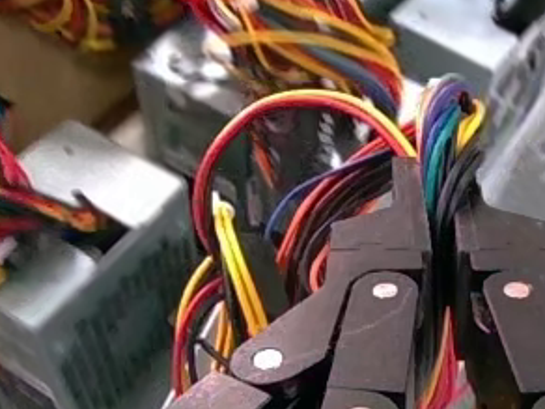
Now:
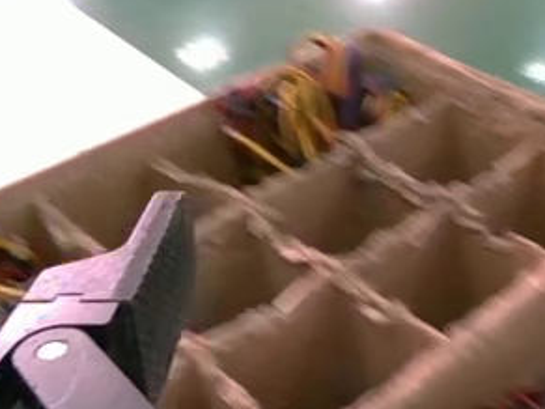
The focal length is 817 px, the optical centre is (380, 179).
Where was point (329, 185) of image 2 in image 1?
out of view
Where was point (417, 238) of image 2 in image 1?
out of view
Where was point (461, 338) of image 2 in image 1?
out of view
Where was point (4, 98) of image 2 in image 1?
out of view
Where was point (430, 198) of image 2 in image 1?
out of view
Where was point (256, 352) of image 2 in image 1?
out of view
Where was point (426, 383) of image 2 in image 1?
out of view
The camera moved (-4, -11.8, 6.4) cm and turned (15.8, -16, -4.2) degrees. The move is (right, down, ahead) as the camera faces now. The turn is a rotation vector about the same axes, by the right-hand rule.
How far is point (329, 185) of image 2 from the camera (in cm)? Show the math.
In image 1: out of view, so can't triangulate
Depth ≈ 52.3 cm
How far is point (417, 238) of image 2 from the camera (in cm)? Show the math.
In image 1: out of view, so can't triangulate
Depth ≈ 47.2 cm
